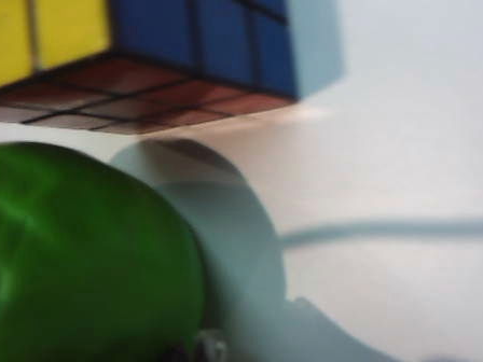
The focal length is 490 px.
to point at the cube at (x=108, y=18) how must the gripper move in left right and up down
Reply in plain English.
10 mm left and 62 mm up in the gripper frame.

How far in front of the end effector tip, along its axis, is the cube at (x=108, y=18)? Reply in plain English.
10 mm ahead.

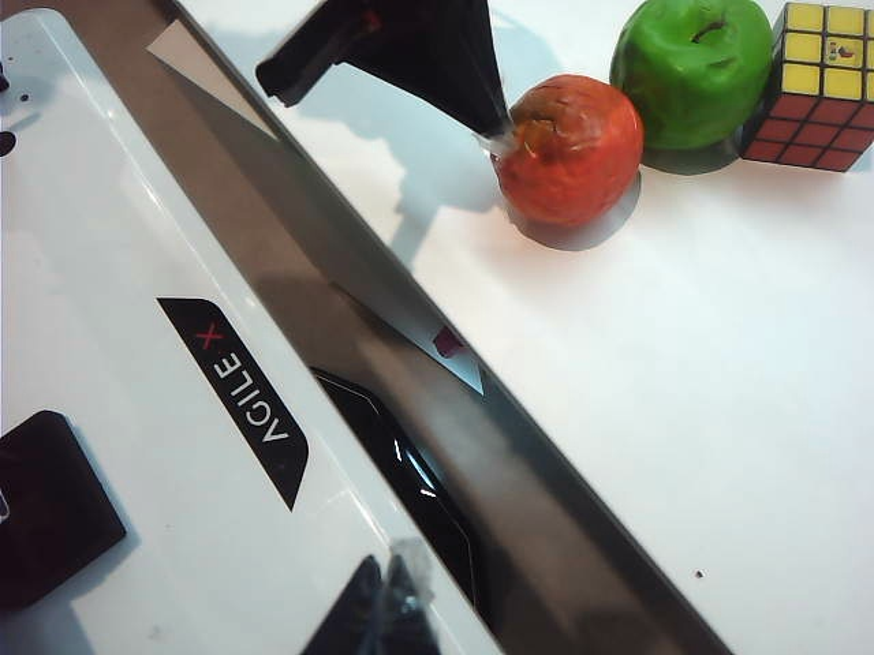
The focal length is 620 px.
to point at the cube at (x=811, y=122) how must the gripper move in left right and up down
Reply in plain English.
189 mm right and 5 mm up in the gripper frame.

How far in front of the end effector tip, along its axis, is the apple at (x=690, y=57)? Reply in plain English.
261 mm ahead.

